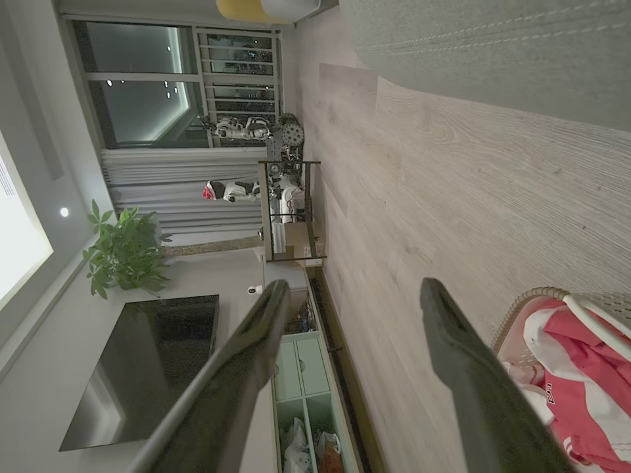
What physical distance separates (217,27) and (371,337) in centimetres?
330.5

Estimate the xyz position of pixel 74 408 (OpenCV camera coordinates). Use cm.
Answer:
(-164.0, 118.2, 238.1)

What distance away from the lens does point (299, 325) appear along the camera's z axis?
2.535 meters

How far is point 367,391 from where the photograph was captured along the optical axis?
176.7cm

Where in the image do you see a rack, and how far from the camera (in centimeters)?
[290,209], 321.5 centimeters

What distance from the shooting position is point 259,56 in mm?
3652

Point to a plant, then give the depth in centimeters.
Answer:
(123,252), 376.0 centimeters

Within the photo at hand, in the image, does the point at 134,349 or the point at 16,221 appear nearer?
the point at 134,349

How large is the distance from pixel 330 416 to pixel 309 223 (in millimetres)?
1391

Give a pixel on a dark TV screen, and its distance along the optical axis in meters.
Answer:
(149, 367), 2.529 meters

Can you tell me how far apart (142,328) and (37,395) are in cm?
76.7

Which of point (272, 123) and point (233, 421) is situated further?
point (272, 123)

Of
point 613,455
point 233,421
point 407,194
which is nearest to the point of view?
point 233,421

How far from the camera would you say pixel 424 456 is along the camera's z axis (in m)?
1.097

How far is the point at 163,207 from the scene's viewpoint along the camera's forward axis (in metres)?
4.107

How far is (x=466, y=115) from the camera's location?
706mm

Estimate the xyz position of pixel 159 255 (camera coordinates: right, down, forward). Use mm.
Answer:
(-1649, 204, 3697)

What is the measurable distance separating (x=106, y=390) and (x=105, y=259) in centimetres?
173.4

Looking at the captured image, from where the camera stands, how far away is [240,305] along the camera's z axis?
115.51 inches

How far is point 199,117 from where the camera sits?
378.8 centimetres

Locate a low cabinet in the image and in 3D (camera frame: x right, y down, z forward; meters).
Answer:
(299,387), at (-0.082, 0.819, 1.787)
